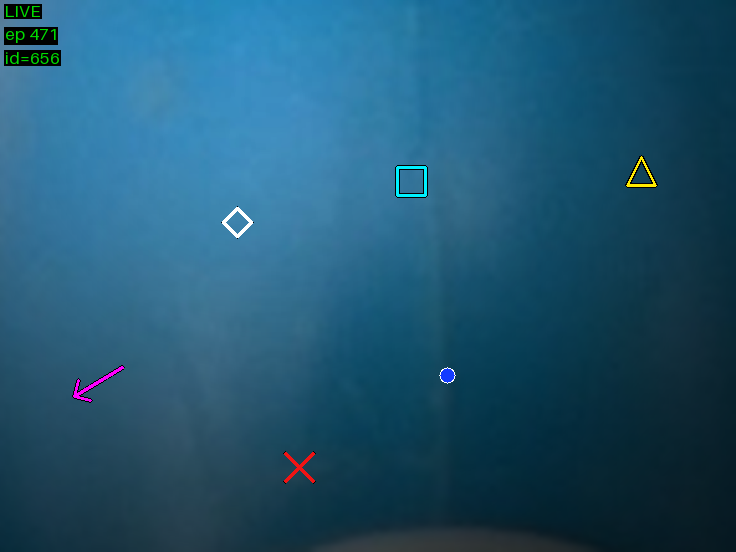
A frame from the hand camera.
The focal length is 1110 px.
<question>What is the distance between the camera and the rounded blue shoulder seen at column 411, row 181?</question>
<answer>about 67 mm</answer>
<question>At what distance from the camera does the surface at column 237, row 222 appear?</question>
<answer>about 67 mm</answer>
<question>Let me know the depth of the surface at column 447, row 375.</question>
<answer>about 66 mm</answer>
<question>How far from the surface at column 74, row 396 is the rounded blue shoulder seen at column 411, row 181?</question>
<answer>about 25 mm</answer>
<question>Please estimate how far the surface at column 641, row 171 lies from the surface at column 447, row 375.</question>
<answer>about 17 mm</answer>
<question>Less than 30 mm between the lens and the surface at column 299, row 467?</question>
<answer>nope</answer>
